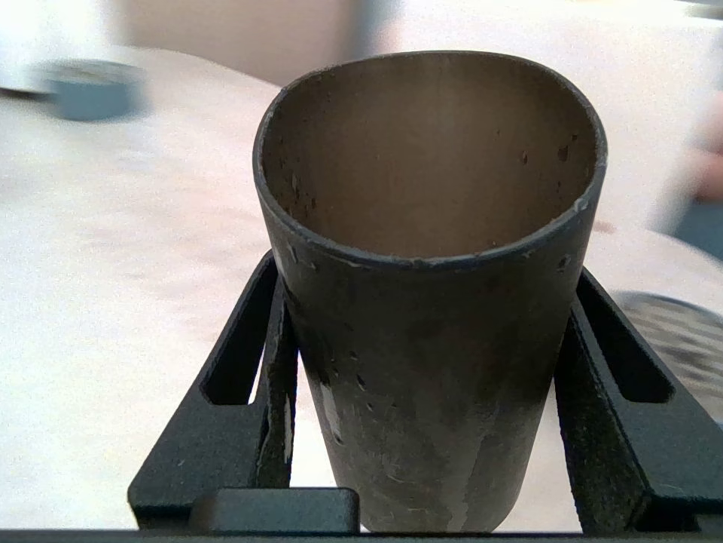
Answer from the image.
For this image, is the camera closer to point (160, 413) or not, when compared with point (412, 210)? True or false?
false
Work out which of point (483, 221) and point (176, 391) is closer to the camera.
point (483, 221)
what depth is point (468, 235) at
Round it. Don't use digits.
fourteen centimetres
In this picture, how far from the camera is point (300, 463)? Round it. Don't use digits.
twenty-eight centimetres
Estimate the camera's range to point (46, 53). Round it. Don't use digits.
seventy-four centimetres
